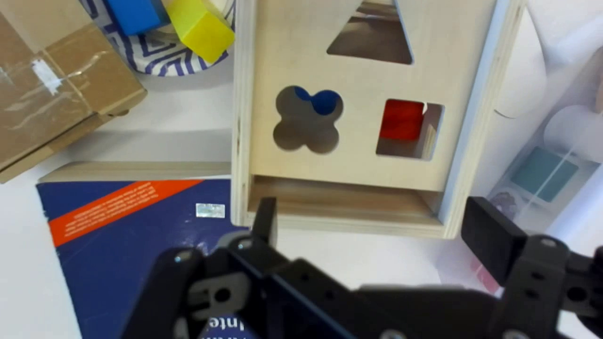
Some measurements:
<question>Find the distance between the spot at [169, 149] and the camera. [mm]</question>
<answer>337 mm</answer>
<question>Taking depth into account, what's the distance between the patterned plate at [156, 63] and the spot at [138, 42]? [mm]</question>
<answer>25 mm</answer>
